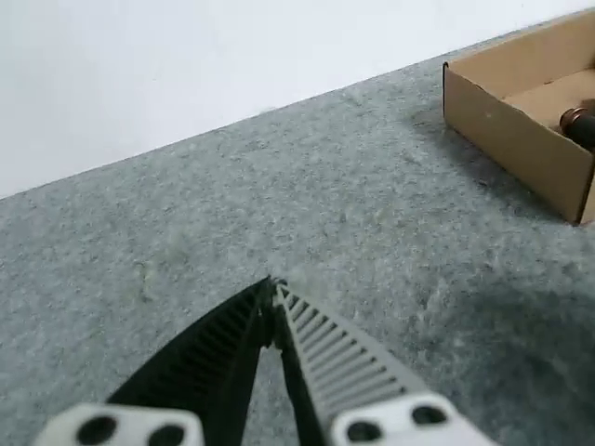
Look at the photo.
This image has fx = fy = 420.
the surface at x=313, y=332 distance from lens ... 104 mm.
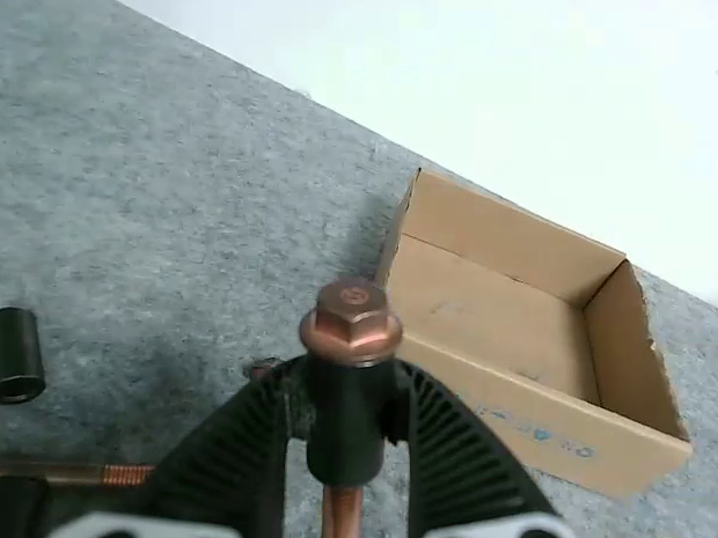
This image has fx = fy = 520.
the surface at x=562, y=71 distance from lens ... 387 mm.
